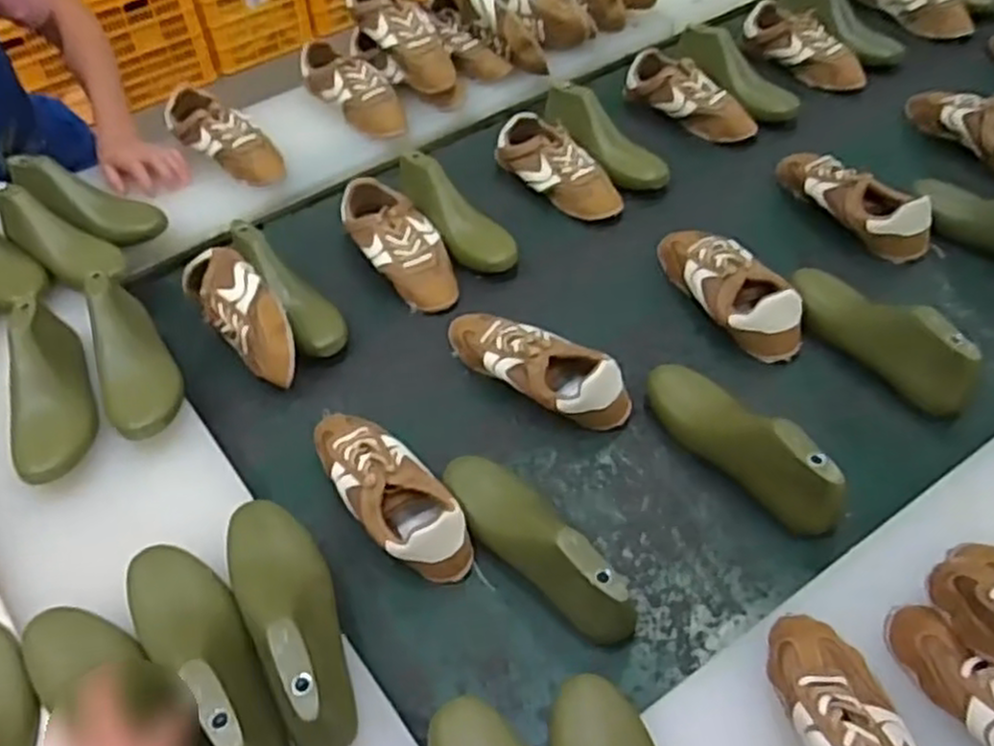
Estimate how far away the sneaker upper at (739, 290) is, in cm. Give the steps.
Edge pixels: (668, 234), (797, 355)
Real size ≈ 21.0 cm
Apparent size = √((797 - 668)² + (355 - 234)²) = 177 px
Focal length ≈ 760 px
Distance = focal length × real size / apparent size = 760 × 21.0 / 177 = 90.2 cm
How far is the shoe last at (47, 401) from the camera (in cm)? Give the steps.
Edge pixels: (41, 296), (47, 483)
Real size ≈ 19.7 cm
Apparent size = √((47 - 41)² + (483 - 296)²) = 187 px
Distance = focal length × real size / apparent size = 760 × 19.7 / 187 = 80.1 cm
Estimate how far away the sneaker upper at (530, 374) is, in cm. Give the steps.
Edge pixels: (451, 321), (631, 411)
Real size ≈ 22.5 cm
Apparent size = √((631 - 451)² + (411 - 321)²) = 201 px
Distance = focal length × real size / apparent size = 760 × 22.5 / 201 = 85.1 cm
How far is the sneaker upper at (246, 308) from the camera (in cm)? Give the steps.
Edge pixels: (190, 261), (293, 382)
Real size ≈ 19.0 cm
Apparent size = √((293 - 190)² + (382 - 261)²) = 159 px
Distance = focal length × real size / apparent size = 760 × 19.0 / 159 = 90.8 cm
